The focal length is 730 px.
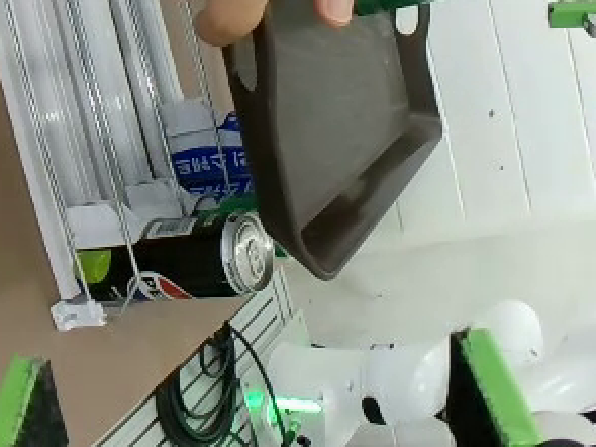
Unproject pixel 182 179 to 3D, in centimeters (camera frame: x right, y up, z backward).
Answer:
(-10.0, 3.8, -63.3)

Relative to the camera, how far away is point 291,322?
1171mm

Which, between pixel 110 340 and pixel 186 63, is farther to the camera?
pixel 186 63

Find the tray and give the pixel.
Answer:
(340,128)

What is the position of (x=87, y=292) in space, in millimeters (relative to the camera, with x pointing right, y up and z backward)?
(-147, -50, -501)

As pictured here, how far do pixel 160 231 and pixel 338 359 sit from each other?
622 mm

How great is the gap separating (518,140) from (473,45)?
29.0cm

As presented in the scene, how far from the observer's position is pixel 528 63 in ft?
6.21

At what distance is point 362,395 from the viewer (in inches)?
39.74

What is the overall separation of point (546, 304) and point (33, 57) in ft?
6.10

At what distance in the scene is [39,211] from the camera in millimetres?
490

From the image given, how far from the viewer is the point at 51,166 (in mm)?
496

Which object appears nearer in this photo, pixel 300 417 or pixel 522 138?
pixel 300 417

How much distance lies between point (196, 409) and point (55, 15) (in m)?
0.56

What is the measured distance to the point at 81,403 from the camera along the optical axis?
20.44 inches

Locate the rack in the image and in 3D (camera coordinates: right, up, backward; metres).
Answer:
(67, 43), at (-0.175, 0.134, -0.524)

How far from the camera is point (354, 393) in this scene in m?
1.01

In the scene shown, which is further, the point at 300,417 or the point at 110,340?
the point at 300,417

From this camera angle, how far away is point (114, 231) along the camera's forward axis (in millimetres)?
493
